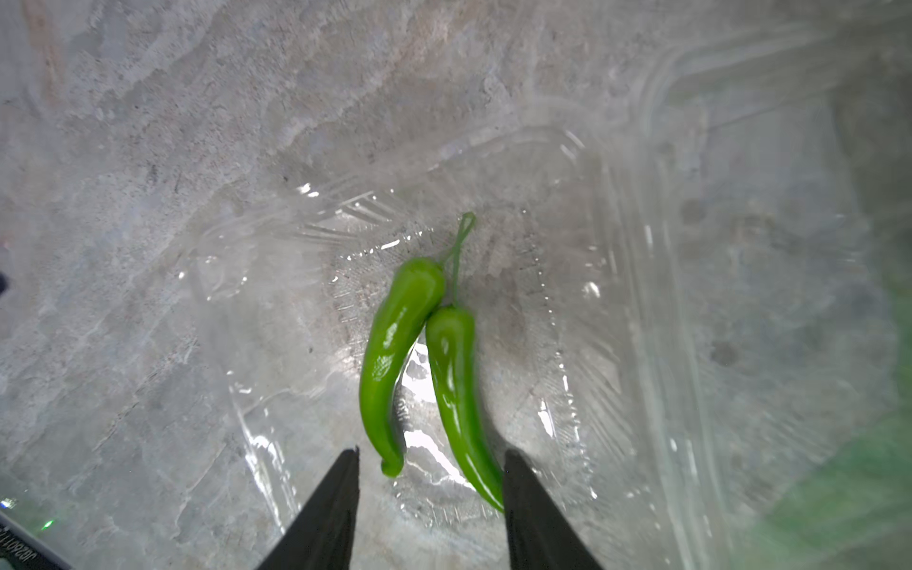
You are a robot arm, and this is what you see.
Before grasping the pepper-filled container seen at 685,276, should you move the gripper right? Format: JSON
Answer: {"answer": true}
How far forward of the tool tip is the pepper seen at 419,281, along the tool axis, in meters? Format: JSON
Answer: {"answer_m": 0.054}
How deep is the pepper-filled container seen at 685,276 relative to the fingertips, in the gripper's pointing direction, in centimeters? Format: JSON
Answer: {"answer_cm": 5.8}
